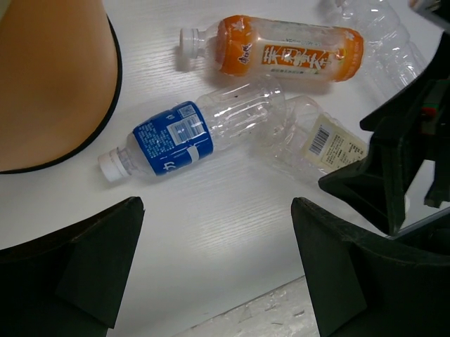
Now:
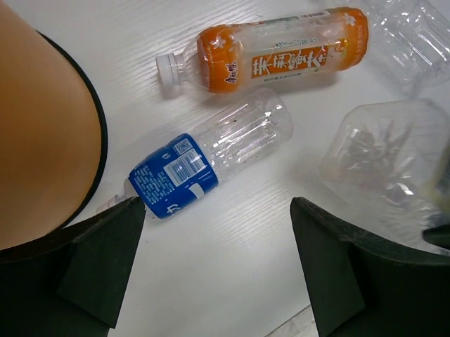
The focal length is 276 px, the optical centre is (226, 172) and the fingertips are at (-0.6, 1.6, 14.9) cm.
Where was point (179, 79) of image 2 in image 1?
[197, 53]
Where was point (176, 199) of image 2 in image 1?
[174, 157]
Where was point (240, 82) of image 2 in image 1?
[250, 64]
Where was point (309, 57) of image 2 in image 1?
[312, 58]
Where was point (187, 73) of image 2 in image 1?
[205, 50]
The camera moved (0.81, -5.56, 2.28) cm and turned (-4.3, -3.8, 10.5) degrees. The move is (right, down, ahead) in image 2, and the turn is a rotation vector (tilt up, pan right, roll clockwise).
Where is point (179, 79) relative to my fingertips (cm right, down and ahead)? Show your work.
Match in image 1: (197, 53)
Lens distortion: small
Without the rotation = (197, 53) rotated by (4.3, 3.8, -10.5) degrees = (191, 35)
Disparity in y = 35 − 79 = -44 px
Pixels from centre = 35 − 172 = -137 px
Depth = (focal length × move down − pixels from centre × move ahead) / disparity = (276 × (-5.56) − (-137) × 2.28) / (-44) = (-1534.56 − (-312.36)) / (-44) = -1222.2 / (-44) = 27.8 cm
Right of the camera = (x − centre x) × depth / focal length = (179 − 226) × 27.8 / 276 = -4.7 cm
Down from the camera = (y − centre y) × depth / focal length = (79 − 172) × 27.8 / 276 = -9.4 cm
Offset = (right, down, depth) − fingertips = (-4.7, -9.4, 27.8) − (-0.6, 1.6, 14.9) = (-4.1, -11.0, 12.9) cm
Is that point where the fingertips would close? no
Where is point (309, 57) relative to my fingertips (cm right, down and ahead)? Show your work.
Match in image 1: (312, 58)
Lens distortion: small
Without the rotation = (312, 58) rotated by (4.3, 3.8, -10.5) degrees = (310, 14)
Disparity in y = 14 − 57 = -43 px
Pixels from centre = 14 − 172 = -158 px
Depth = (focal length × move down − pixels from centre × move ahead) / disparity = (276 × (-5.56) − (-158) × 2.28) / (-43) = (-1534.56 − (-360.24)) / (-43) = -1174.32 / (-43) = 27.3 cm
Right of the camera ≈ 8.2 cm
Down from the camera ≈ -11.5 cm
Offset = (right, down, depth) − fingertips = (8.2, -11.5, 27.3) − (-0.6, 1.6, 14.9) = (8.8, -13.1, 12.4) cm
Is that point where the fingertips would close? no
